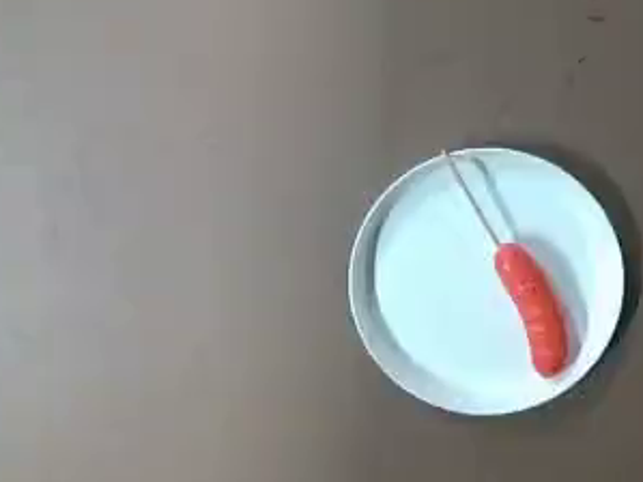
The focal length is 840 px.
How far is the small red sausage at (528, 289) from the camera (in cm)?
57.6
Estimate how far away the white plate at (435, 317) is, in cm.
56.2
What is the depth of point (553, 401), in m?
0.58
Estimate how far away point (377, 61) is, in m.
0.56
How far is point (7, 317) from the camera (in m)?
0.61
